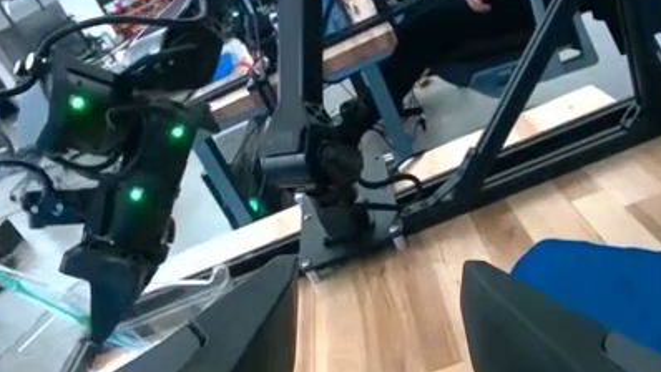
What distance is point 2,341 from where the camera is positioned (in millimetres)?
2958

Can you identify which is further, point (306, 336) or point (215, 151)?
point (215, 151)

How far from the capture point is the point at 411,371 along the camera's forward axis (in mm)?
448

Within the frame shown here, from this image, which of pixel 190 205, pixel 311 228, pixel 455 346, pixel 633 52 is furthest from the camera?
pixel 190 205

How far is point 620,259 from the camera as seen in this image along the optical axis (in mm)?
448

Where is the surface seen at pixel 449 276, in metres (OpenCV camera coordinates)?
(0.117, 0.090, 0.529)

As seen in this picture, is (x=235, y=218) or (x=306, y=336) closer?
(x=306, y=336)

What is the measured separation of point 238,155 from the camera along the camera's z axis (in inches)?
75.34

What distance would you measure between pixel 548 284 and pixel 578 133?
0.238 meters

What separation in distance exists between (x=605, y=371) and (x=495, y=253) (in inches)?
19.11

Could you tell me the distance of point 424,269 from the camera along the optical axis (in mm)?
556

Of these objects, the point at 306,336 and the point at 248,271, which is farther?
the point at 248,271

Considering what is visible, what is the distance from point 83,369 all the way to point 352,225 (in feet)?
1.217

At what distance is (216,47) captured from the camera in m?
0.467

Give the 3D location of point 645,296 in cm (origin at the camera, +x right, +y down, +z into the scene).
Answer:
(24.1, 8.5, 40.4)

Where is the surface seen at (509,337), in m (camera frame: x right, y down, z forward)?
(0.028, 0.024, 0.083)

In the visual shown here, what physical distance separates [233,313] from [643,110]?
598 millimetres

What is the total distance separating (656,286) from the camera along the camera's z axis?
408 mm

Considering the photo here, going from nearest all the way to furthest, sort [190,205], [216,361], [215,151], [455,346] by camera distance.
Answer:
[216,361], [455,346], [215,151], [190,205]

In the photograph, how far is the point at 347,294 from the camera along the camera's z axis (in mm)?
575

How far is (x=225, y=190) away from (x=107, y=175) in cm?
137.0

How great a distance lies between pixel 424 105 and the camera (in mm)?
3032

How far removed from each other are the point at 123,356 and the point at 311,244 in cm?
26.5
